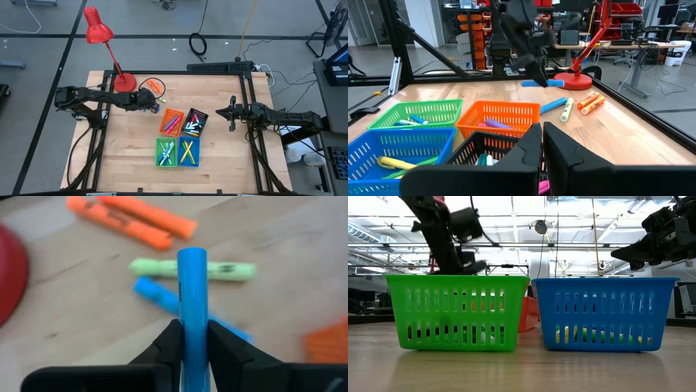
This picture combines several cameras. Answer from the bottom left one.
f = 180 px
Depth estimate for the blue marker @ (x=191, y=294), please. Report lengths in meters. 0.098 m
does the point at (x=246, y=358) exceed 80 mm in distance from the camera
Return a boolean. False
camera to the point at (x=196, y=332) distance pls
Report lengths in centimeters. 9.7 cm
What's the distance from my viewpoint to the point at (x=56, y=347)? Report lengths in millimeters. 168 mm
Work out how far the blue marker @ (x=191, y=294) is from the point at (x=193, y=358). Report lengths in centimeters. 3.5 cm
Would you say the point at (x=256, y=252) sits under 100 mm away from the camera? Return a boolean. False
